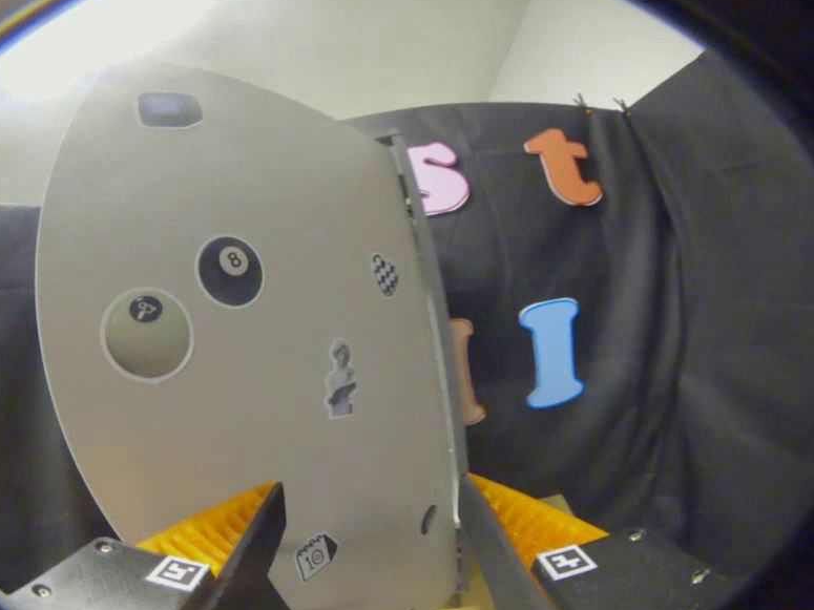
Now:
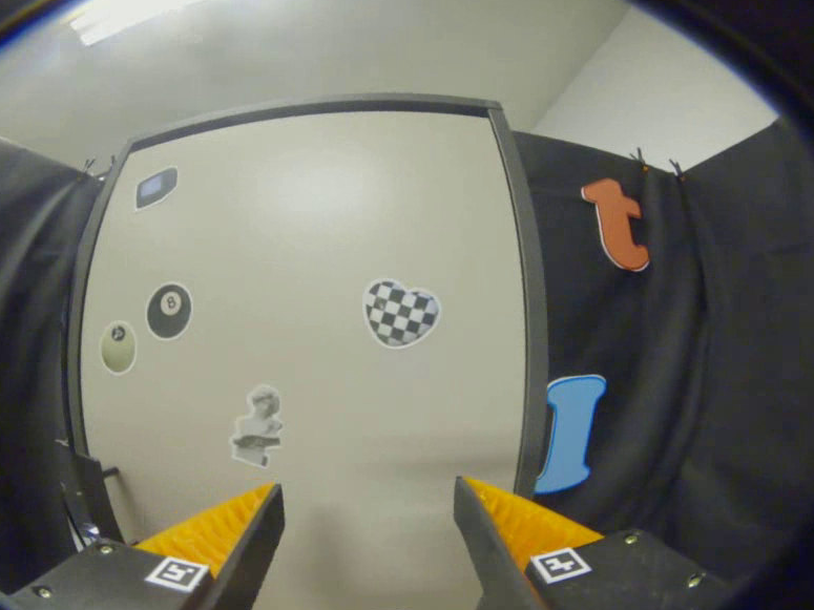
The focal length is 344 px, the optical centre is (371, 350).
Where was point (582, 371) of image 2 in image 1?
[551, 296]
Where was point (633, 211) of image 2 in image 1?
[579, 153]
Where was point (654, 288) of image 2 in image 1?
[612, 216]
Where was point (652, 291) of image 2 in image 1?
[610, 219]
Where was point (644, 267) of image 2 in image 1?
[597, 200]
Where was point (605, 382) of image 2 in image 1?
[577, 304]
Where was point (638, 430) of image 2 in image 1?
[622, 348]
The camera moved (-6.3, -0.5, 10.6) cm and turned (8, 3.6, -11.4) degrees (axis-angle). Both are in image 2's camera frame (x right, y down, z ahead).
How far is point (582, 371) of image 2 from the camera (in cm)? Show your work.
Match in image 1: (551, 296)
Lens distortion: too large to triangulate
Depth by eye ~ 61.2 cm
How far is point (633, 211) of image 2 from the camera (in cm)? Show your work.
Match in image 1: (579, 153)
Lens distortion: too large to triangulate
Depth by eye ~ 59.1 cm
